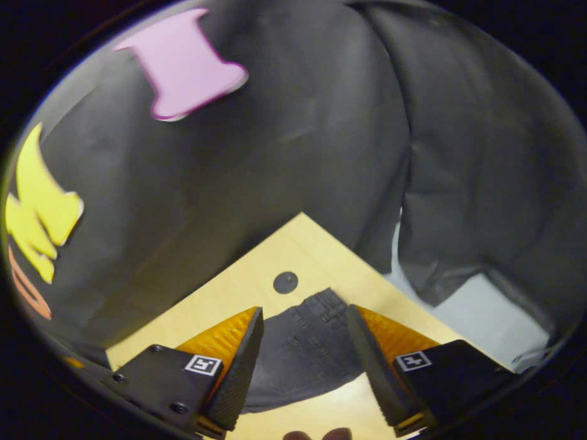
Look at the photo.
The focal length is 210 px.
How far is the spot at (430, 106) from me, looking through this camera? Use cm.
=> 36.6 centimeters
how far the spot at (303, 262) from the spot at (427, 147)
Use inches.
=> 20.2 inches
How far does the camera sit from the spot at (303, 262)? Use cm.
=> 39.6 centimeters
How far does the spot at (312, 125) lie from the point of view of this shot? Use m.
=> 0.381 meters
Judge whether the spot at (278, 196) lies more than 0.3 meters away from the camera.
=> yes
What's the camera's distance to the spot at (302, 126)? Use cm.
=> 37.4 centimeters
